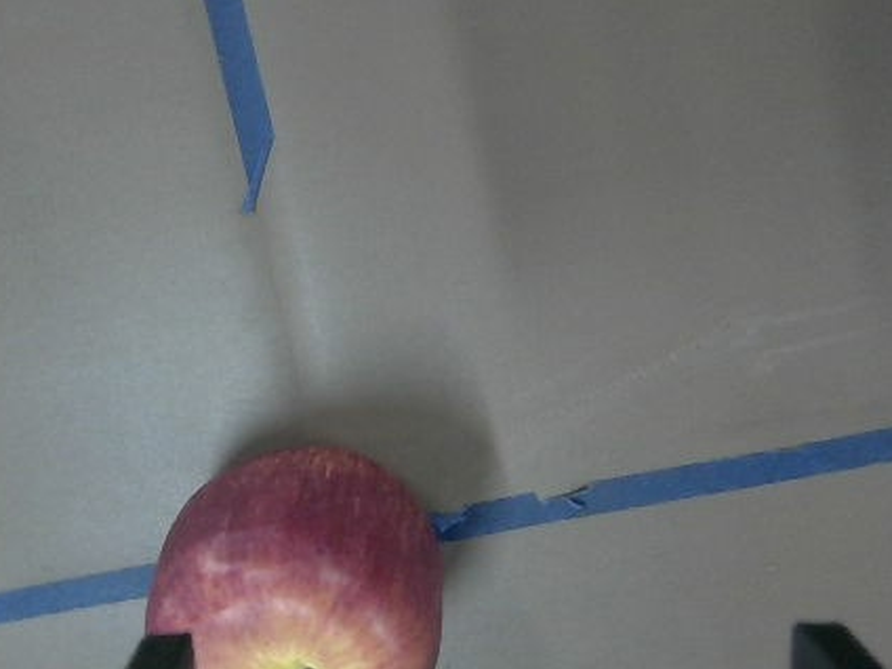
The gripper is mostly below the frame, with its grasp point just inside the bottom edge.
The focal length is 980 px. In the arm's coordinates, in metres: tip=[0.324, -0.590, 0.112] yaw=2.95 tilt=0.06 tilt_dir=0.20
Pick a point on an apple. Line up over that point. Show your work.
Apple: at (299, 562)
Going straight down, the gripper lands at: (484, 456)
Offset right in the image ~ -0.041 m
Offset up in the image ~ -0.008 m
Image right, in the arm's axes = (cos(yaw), sin(yaw)) = (cos(2.95), sin(2.95)) = (-0.982, 0.190)
Image up, in the arm's axes = (-sin(yaw), cos(yaw)) = (-0.190, -0.982)
Move = offset right * image right + offset up * image up = -0.041 * (-0.982, 0.190) + (-0.008) * (-0.190, -0.982) = (0.042, 0.000) m
Goal = tip + move = (0.324, -0.590) + (0.042, 0.000) = (0.366, -0.590) m
Distance to move = sqrt(0.042**2 + 0.000**2) = 0.042 m
Lined up already (within 0.02 m)? 0.042 >= 0.02, so no
